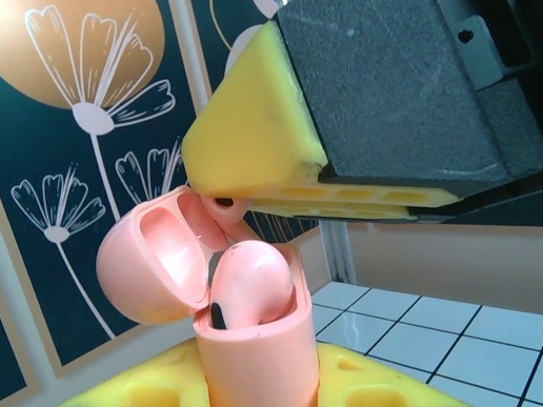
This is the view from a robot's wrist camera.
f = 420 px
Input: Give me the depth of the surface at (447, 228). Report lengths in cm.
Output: 75.5
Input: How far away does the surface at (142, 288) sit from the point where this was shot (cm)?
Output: 6.7
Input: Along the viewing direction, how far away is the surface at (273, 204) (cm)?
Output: 11.6
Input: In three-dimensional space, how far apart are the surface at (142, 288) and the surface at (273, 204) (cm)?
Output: 5.5
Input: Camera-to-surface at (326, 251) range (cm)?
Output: 92.0
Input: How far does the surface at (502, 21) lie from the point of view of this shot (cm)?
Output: 9.2
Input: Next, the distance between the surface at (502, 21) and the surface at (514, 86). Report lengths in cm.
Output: 1.7
